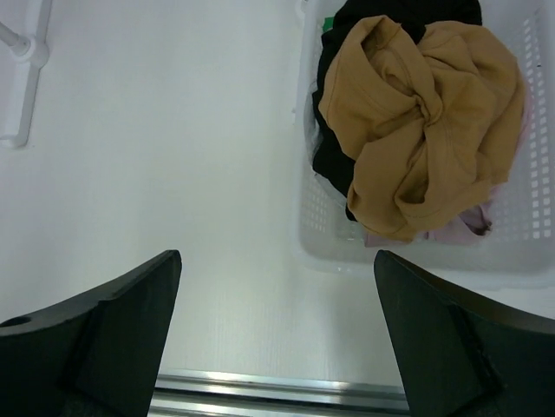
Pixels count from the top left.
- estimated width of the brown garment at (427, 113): 203 millimeters
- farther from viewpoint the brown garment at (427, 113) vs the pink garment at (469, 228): The pink garment
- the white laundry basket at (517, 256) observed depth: 357 millimeters
